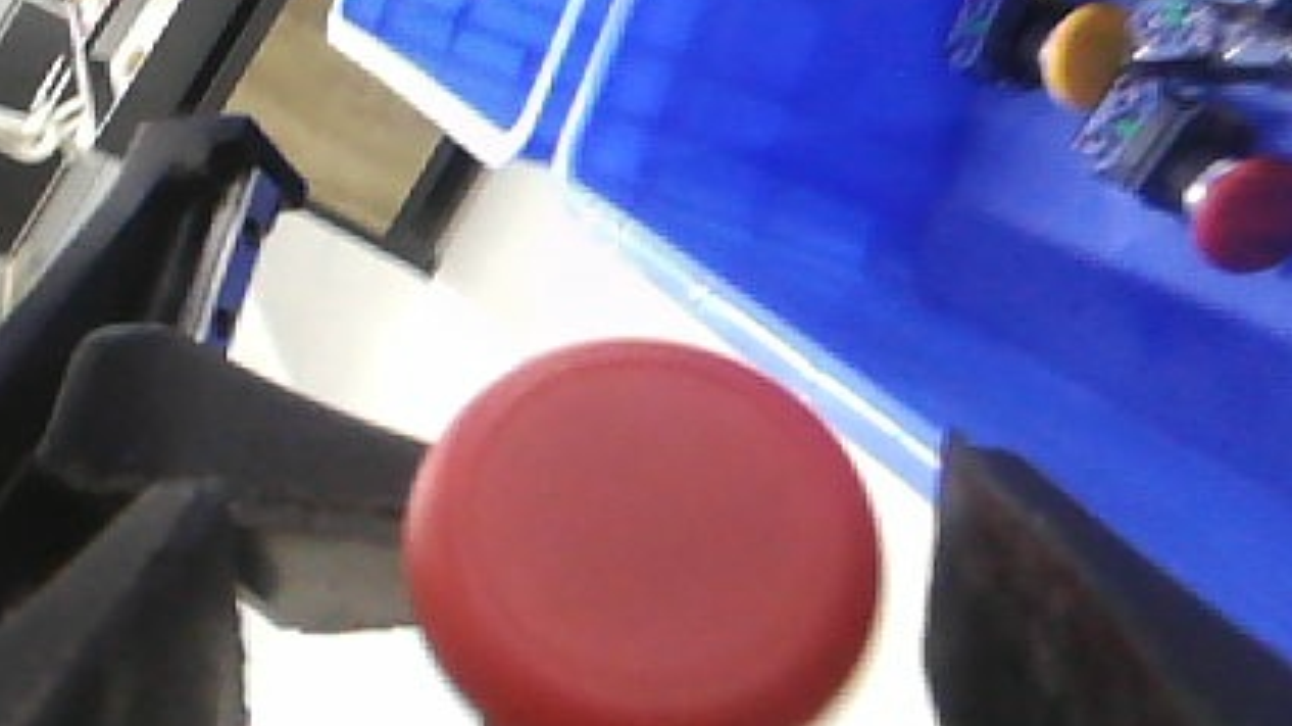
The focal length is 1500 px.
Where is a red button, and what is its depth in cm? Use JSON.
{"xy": [638, 534], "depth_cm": 11.8}
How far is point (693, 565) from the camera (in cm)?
11.6
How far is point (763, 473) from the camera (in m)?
0.121
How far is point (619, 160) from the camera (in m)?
0.565
